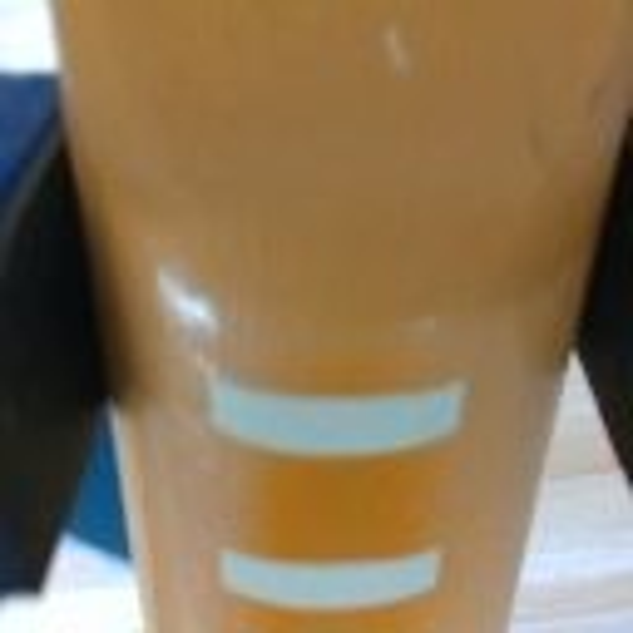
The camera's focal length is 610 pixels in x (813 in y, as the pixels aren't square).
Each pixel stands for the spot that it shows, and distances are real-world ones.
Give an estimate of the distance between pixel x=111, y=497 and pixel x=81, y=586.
18.4 cm
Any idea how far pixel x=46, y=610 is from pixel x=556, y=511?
34.2 cm
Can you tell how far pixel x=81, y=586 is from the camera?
41.2 cm
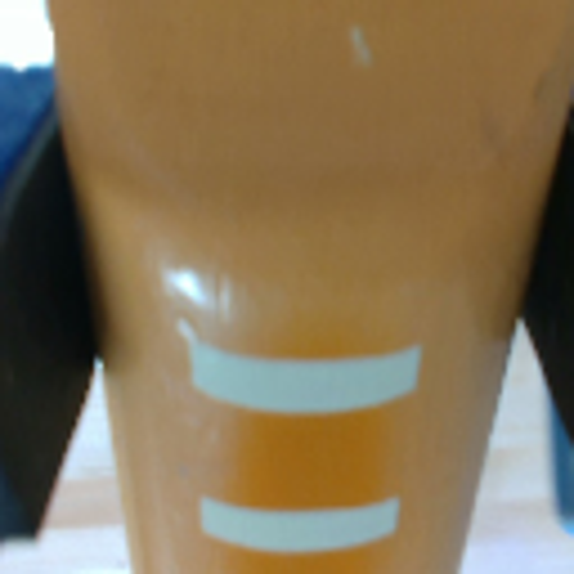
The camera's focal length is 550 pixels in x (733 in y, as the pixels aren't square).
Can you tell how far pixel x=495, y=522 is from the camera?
36.5 cm
